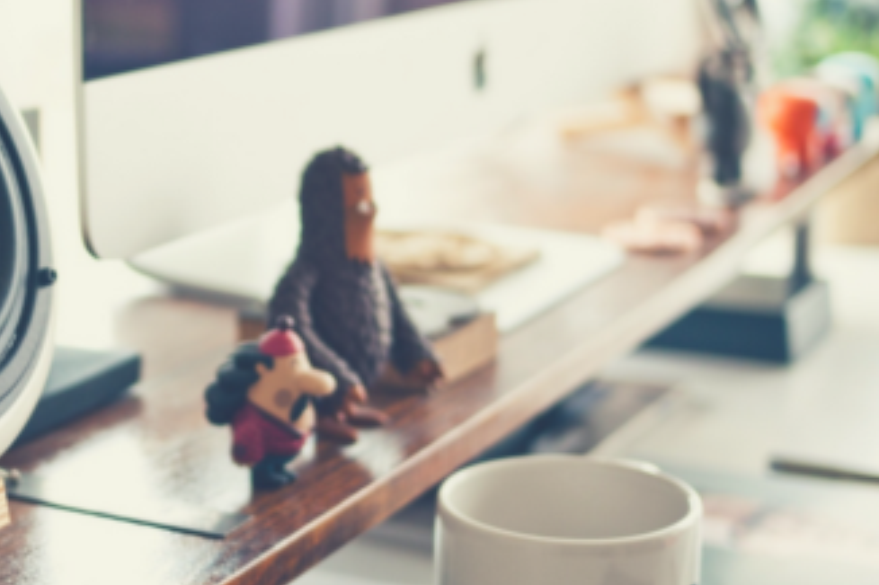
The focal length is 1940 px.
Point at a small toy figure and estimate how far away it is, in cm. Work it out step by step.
Location: (346, 295)
Edge pixels: (322, 152), (370, 424)
Size in the image = sqrt((370 - 322)^2 + (424 - 152)^2) = 276 px
Actual size ≈ 9.8 cm
Distance = focal length * actual size / size in the image = 1940 * 9.8 / 276 = 68.9 cm
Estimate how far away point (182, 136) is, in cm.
72.5
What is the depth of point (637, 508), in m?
0.617
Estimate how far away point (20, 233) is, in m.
0.573
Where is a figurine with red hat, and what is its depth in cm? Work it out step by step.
Location: (268, 403)
Edge pixels: (260, 486), (281, 319)
Size in the image = sqrt((281 - 260)^2 + (486 - 319)^2) = 168 px
Actual size ≈ 5.4 cm
Distance = focal length * actual size / size in the image = 1940 * 5.4 / 168 = 62.4 cm
